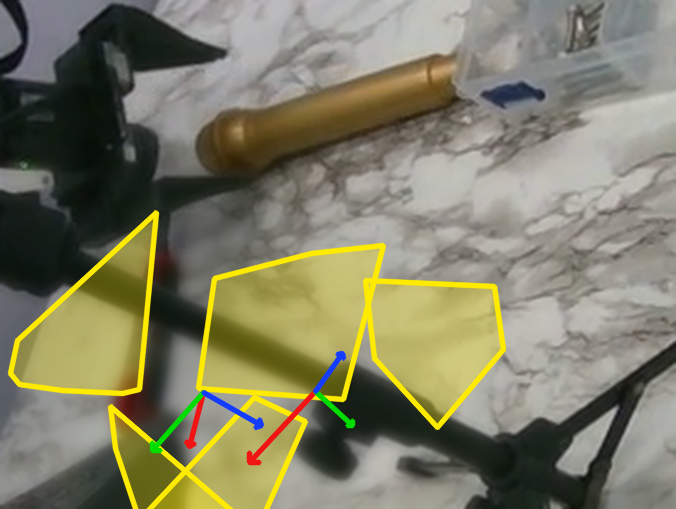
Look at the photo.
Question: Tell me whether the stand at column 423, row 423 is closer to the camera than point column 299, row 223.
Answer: Yep

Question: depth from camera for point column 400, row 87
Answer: Roughly 595 mm

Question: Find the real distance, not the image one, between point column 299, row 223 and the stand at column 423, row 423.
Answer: Roughly 346 mm

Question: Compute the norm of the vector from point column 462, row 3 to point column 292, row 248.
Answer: Roughly 195 mm

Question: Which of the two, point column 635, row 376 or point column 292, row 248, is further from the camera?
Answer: Point column 292, row 248

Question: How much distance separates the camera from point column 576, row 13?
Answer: Roughly 527 mm

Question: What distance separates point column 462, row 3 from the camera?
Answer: Roughly 638 mm

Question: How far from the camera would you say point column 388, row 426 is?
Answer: Roughly 322 mm

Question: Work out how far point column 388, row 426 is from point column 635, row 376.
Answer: Roughly 135 mm

